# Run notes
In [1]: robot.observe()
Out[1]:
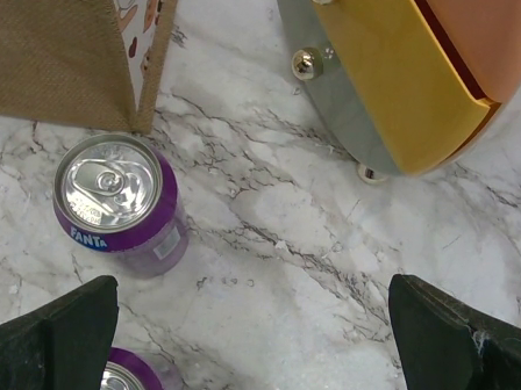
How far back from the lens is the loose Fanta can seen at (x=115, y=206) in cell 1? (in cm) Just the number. 23.1
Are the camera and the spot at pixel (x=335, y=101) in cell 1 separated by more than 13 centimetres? Yep
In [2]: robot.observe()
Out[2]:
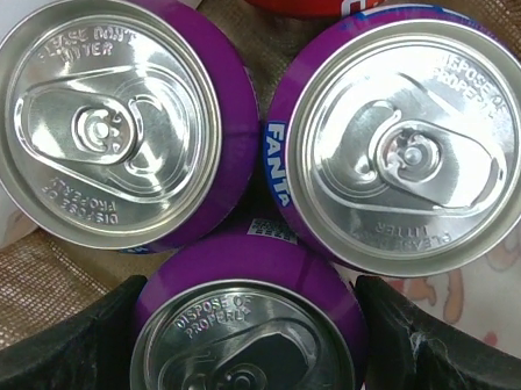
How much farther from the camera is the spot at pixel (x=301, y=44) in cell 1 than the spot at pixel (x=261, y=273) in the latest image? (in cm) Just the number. 24.7
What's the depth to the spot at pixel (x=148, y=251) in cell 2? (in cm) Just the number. 11.0
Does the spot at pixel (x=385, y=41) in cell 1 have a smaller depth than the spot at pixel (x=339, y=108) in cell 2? Nope
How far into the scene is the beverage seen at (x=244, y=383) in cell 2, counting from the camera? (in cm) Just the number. 10.3
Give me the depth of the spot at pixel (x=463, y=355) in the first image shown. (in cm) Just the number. 9.1
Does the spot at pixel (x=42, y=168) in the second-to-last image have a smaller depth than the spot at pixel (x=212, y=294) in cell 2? Nope
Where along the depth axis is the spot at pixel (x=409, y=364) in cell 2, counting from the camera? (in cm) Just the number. 8.6
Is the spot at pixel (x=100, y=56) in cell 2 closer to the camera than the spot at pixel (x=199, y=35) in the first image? Yep
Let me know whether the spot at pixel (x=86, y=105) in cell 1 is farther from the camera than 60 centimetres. Nope
